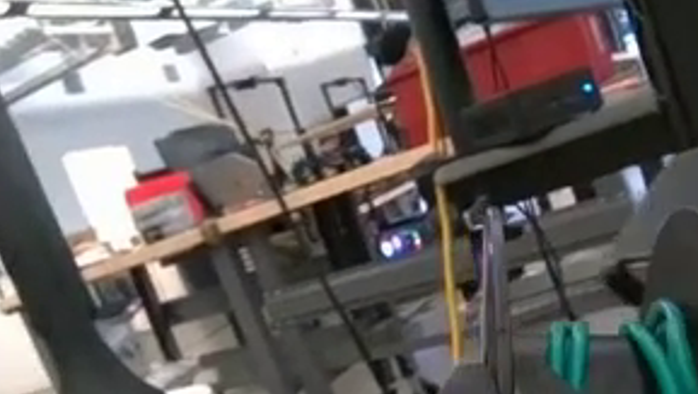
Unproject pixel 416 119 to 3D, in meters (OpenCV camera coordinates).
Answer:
(0.177, -0.193, 2.001)

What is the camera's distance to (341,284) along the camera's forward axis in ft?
7.69

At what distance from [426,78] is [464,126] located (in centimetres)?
9.3

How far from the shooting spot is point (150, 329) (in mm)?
3513

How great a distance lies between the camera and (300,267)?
8.701 ft

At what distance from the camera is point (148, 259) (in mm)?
2653

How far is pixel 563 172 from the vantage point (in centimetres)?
81.0

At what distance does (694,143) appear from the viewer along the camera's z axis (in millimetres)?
395

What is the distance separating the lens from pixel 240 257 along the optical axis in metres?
2.48

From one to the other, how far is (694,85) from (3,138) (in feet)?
5.27

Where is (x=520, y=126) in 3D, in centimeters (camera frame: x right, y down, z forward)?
(18.3, -7.4, 82.4)

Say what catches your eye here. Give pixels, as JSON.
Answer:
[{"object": "teal strand", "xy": [566, 351]}]

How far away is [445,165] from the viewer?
2.965 ft
